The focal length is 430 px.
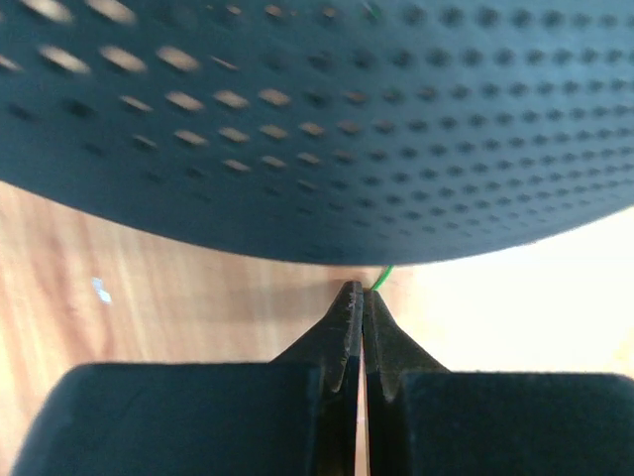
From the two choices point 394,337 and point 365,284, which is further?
point 365,284

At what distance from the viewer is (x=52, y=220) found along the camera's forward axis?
0.494 ft

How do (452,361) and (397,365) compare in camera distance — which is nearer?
(397,365)

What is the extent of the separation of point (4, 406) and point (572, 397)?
0.20 metres

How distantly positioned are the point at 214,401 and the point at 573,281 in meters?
0.15

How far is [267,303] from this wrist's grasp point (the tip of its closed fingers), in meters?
0.03

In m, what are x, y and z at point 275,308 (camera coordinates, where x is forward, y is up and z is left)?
(0.154, -0.025, 0.014)

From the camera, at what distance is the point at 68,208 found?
14.9 cm

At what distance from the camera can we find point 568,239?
14.1cm

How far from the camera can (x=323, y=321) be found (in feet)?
0.35

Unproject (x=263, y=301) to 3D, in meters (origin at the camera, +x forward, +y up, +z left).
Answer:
(0.154, -0.023, 0.018)

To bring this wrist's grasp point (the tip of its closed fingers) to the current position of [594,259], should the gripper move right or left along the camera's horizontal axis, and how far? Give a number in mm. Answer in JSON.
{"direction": "right", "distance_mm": 83}

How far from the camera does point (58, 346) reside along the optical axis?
162mm

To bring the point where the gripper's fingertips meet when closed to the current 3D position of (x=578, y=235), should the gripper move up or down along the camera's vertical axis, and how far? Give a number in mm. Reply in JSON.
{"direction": "up", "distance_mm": 21}

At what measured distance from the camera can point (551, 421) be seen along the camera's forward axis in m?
0.03

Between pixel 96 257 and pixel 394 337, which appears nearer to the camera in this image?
pixel 394 337

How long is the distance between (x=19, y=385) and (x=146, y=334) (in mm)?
52

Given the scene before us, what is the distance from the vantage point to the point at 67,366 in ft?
0.54

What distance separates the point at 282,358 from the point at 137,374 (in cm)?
5.0

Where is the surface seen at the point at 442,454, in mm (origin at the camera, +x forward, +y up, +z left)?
(30, -16, -9)

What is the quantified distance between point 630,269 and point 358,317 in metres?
0.11

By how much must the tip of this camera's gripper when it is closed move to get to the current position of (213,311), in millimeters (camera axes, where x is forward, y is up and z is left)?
(7, -6, 52)

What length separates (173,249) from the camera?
0.15 m

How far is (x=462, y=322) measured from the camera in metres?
0.15

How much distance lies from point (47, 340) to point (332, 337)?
11.9 cm
